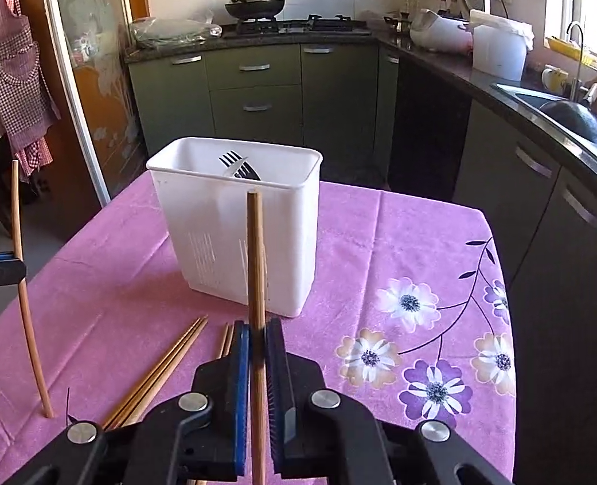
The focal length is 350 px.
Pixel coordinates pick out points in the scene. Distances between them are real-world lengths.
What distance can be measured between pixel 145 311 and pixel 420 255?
331mm

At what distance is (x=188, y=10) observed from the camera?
176.4cm

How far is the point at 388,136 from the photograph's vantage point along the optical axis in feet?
5.501

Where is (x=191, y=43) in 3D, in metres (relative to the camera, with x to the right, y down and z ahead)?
(-0.501, -1.001, 1.509)

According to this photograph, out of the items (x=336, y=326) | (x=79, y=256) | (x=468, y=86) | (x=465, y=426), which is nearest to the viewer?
(x=465, y=426)

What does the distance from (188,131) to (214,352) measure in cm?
169.7

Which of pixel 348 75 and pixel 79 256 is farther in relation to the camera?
pixel 348 75

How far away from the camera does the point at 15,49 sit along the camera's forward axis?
81.6cm

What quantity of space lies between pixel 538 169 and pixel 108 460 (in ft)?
2.737

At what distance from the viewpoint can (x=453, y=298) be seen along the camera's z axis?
0.369 m

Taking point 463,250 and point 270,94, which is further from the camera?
point 270,94

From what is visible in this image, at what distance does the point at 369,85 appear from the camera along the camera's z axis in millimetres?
1695

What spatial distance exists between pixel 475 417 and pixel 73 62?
5.048 feet

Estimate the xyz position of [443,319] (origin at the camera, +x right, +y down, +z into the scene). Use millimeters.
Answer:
(155, 79, 348)

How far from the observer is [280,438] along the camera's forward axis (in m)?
0.070

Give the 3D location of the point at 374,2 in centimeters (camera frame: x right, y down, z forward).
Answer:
(54.0, -151.9, 184.7)

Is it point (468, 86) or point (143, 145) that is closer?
point (468, 86)

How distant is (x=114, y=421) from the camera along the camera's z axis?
25.1 centimetres

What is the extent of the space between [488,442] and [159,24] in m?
1.993

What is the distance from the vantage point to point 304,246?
0.293m

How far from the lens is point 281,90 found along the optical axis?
168.6 centimetres

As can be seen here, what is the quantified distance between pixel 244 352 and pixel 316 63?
5.792 feet

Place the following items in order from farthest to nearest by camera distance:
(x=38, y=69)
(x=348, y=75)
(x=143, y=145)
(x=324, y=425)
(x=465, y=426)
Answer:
(x=143, y=145) > (x=348, y=75) > (x=38, y=69) > (x=465, y=426) > (x=324, y=425)
